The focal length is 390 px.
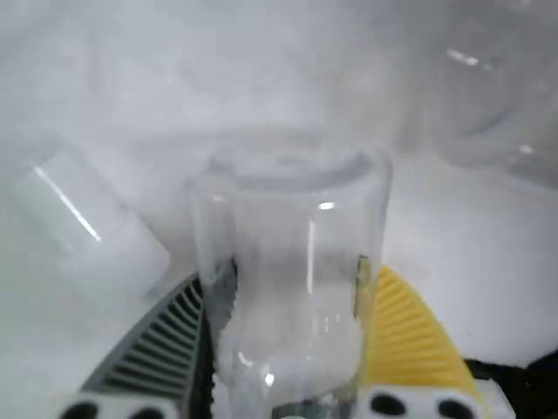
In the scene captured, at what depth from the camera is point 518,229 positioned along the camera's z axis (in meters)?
0.126

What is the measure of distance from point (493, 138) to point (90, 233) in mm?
120

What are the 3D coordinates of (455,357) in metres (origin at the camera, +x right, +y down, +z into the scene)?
(0.045, 0.037, 0.102)

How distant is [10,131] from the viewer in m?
0.101

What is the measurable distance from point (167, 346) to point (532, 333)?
0.135 meters

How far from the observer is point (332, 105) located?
0.339ft

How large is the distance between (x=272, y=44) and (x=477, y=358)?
0.142 meters

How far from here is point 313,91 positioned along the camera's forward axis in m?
0.101

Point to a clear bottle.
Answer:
[288,218]

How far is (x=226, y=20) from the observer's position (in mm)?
92

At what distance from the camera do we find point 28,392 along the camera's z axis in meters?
0.152

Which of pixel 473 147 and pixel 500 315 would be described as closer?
pixel 473 147

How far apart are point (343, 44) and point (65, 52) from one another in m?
0.067

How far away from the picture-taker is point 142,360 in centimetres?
10.1

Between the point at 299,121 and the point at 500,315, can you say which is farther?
the point at 500,315

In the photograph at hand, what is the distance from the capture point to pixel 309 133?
10.9cm

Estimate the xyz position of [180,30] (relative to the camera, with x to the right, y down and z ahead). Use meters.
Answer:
(-0.023, -0.043, 0.092)
